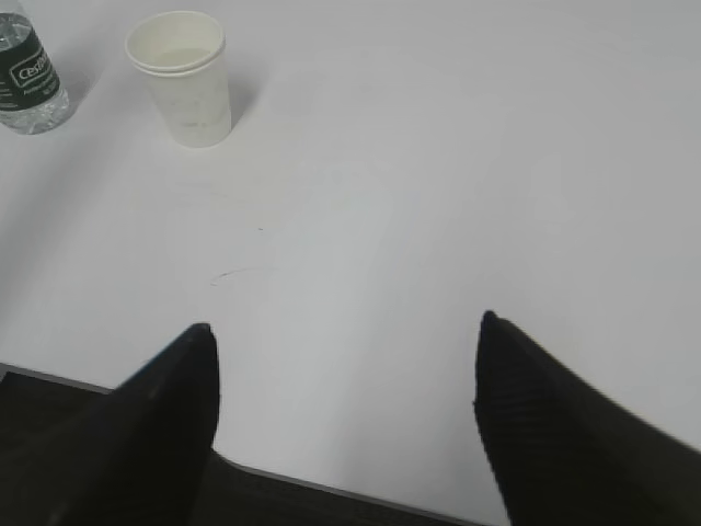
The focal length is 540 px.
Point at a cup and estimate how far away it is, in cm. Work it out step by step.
Location: (185, 77)
Edge pixels: (152, 97), (223, 58)
Size in pixels = sqrt((223 - 152)^2 + (97 - 58)^2) = 81 px
True size ≈ 6.0 cm
Depth = focal length * true size / size in pixels = 540 * 6.0 / 81 = 40.0 cm
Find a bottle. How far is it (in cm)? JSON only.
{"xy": [29, 77], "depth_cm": 42.6}
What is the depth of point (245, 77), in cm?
51.9
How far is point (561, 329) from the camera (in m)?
0.376
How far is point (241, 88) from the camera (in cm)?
51.0
